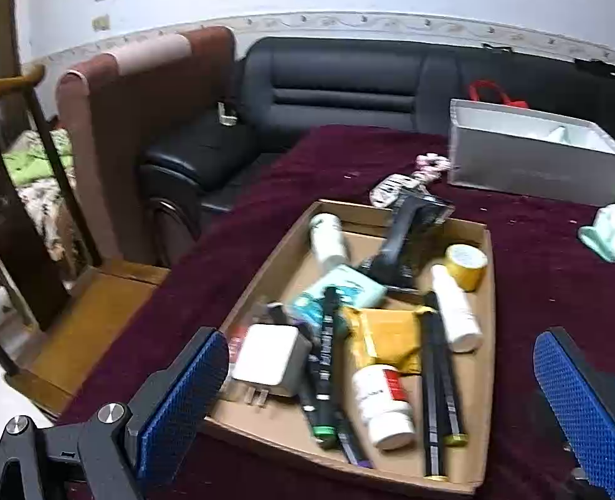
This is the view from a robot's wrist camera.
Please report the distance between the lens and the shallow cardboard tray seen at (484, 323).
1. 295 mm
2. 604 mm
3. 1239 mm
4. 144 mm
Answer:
1
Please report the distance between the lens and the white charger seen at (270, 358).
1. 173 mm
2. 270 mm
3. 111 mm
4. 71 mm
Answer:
2
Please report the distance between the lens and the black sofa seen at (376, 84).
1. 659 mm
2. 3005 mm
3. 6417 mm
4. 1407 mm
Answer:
4
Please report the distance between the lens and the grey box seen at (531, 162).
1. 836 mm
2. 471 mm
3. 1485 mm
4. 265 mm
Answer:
2
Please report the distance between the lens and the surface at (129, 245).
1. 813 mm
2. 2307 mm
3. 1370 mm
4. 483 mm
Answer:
3
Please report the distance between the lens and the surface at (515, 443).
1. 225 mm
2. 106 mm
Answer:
1
